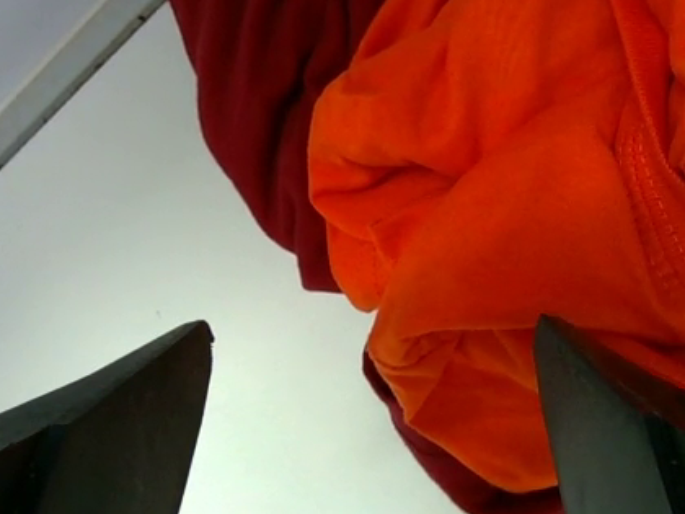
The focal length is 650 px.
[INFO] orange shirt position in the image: (555, 147)
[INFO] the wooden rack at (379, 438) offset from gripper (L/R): not visible
